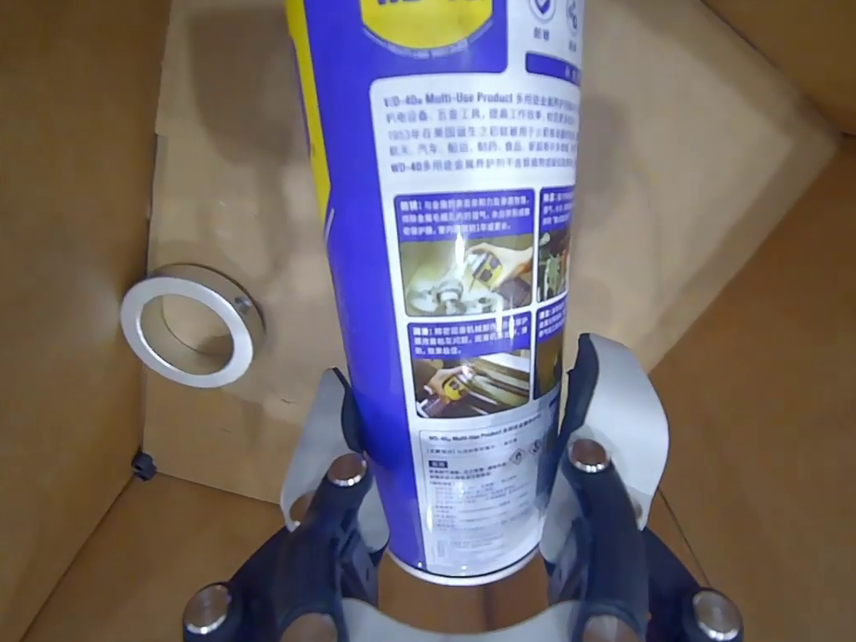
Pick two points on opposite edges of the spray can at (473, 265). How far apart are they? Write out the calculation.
True size ≈ 5.2 cm
Opposite edges: (329, 265), (569, 265)
Size in pixels = 569 - 329 = 240 px
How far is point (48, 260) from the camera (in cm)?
10.2
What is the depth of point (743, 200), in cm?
14.6
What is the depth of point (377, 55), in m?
0.06
